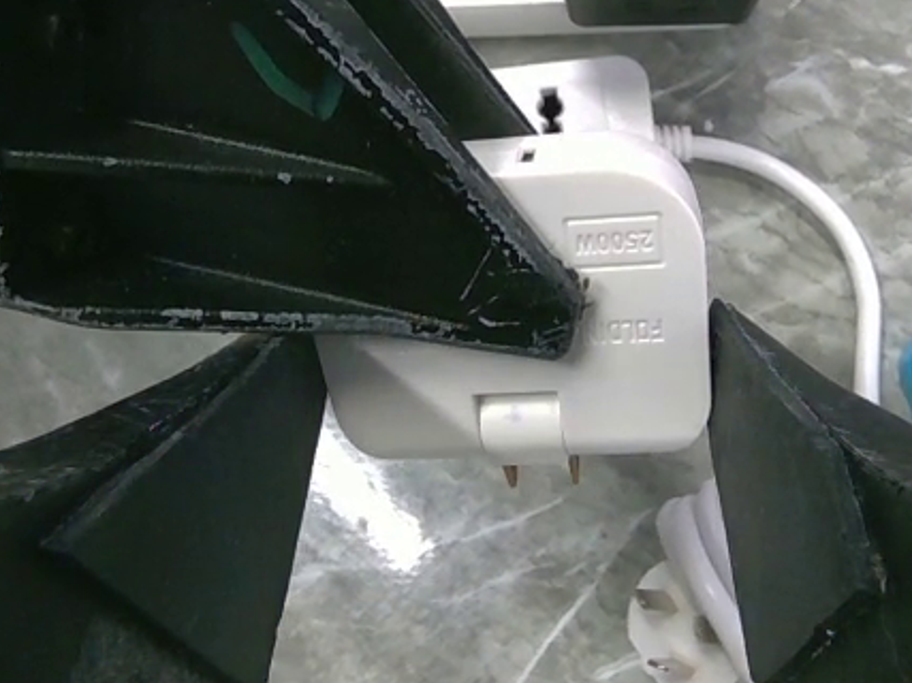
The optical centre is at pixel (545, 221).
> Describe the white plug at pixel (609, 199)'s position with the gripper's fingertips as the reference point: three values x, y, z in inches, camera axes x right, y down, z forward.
(0.6, -0.9, -1.1)
